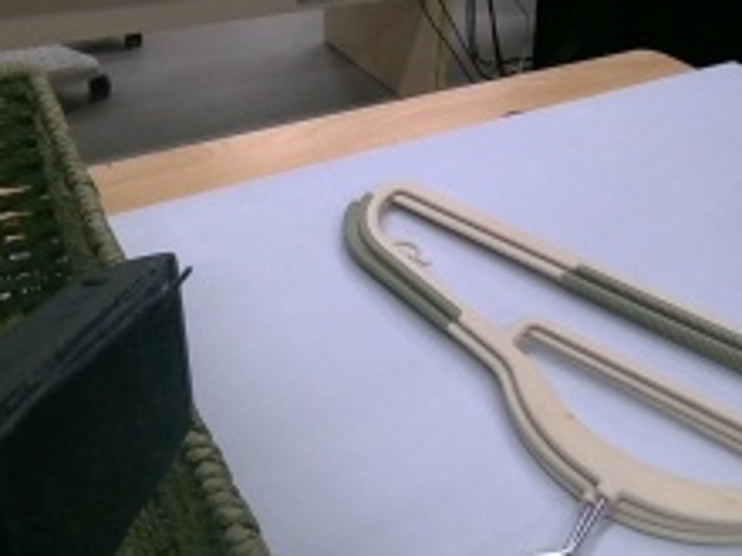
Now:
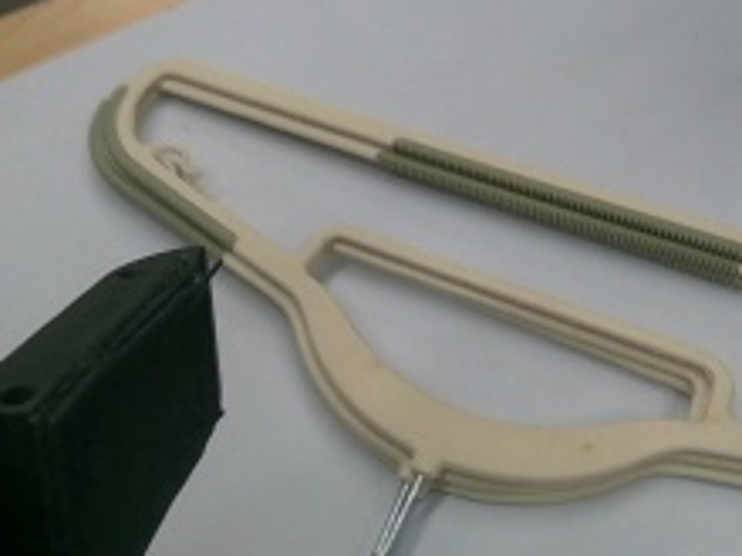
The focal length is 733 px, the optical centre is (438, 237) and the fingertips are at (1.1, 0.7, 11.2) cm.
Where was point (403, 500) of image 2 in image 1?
[588, 514]
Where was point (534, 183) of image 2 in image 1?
[684, 312]
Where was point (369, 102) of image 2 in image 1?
[551, 238]
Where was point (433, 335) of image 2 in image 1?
[603, 410]
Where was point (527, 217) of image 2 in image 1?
[674, 339]
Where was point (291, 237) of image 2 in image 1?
[500, 319]
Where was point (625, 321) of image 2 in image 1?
out of view
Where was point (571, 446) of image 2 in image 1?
[719, 498]
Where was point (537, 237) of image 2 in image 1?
[684, 353]
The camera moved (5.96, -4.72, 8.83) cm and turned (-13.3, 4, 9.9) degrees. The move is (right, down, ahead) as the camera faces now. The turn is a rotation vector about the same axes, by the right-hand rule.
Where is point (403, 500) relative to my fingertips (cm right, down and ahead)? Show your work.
In image 1: (588, 514)
Lens distortion: small
With the camera's turn undone = (588, 514) rotated by (13.3, -4, -9.9) degrees = (557, 308)
Shift in y = 308 - 500 = -192 px
Pixels from centre = 308 - 237 = 71 px
Depth = (focal length × move down - pixels from centre × move ahead) / shift = (733 × (-4.72) - 71 × 8.83) / (-192) = (-3459.76 - 626.93) / (-192) = -4086.69 / (-192) = 21.3 cm
Right of the camera = (x - centre x) × depth / focal length = (403 - 438) × 21.3 / 733 = -1.0 cm
Down from the camera = (y - centre y) × depth / focal length = (500 - 237) × 21.3 / 733 = 7.6 cm
Offset = (right, down, depth) - fingertips = (-1.0, 7.6, 21.3) - (1.1, 0.7, 11.2) = (-2.1, 6.9, 10.1) cm
Between the fingers? no
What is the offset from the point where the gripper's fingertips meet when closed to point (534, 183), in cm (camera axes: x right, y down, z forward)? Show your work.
In image 1: (684, 312)
Lens distortion: small
With the camera's turn undone = (684, 312) rotated by (13.3, -4, -9.9) degrees = (625, 103)
Shift in x = 625 - 534 = 91 px
Pixels from centre = 625 - 438 = 187 px
Depth = (focal length × move right - pixels from centre × move ahead) / shift = (733 × 5.96 - 187 × 8.83) / 91 = (4368.68 - 1651.21) / 91 = 2717.47 / 91 = 29.9 cm
Right of the camera = (x - centre x) × depth / focal length = (534 - 438) × 29.9 / 733 = 3.9 cm
Down from the camera = (y - centre y) × depth / focal length = (183 - 237) × 29.9 / 733 = -2.2 cm
Offset = (right, down, depth) - fingertips = (3.9, -2.2, 29.9) - (1.1, 0.7, 11.2) = (2.8, -2.9, 18.7) cm
Between the fingers? no
